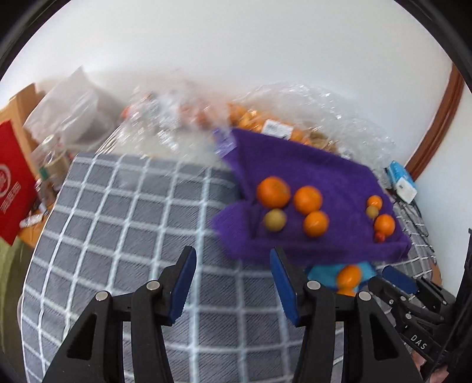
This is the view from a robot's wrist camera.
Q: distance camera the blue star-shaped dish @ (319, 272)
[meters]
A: approximately 0.190 m
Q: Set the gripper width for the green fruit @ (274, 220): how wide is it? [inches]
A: approximately 1.0 in
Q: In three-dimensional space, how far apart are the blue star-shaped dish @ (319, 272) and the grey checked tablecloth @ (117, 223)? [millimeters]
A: approximately 240 mm
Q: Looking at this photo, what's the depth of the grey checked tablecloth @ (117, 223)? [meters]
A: approximately 0.171 m
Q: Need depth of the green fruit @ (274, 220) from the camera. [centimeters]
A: approximately 19.5 cm
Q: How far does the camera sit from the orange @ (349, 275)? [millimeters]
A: approximately 168 mm
